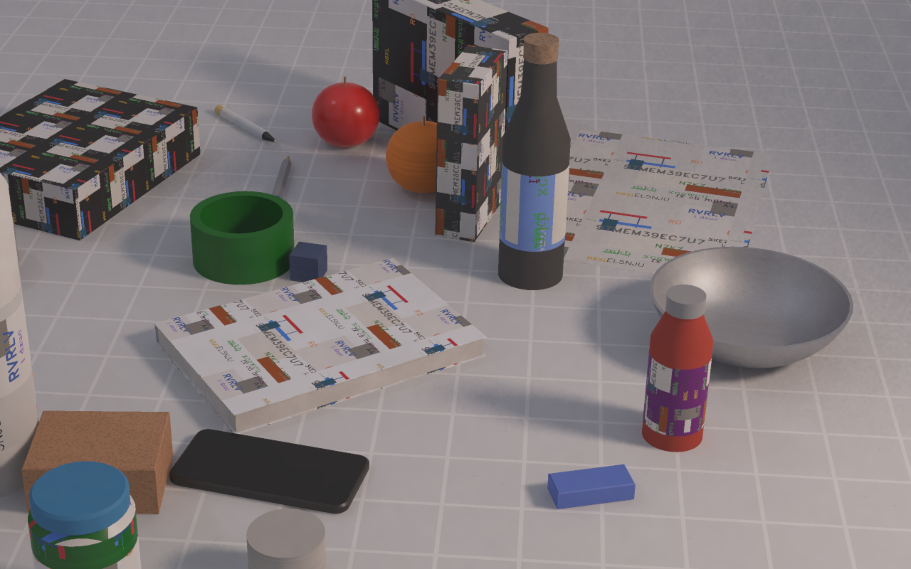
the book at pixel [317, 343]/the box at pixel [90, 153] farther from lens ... The box
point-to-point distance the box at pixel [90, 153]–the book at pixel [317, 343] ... 1.2 ft
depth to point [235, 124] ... 5.9 ft
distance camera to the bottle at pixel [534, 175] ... 4.7 ft
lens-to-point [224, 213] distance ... 5.1 ft
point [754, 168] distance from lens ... 5.7 ft
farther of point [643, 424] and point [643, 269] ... Point [643, 269]
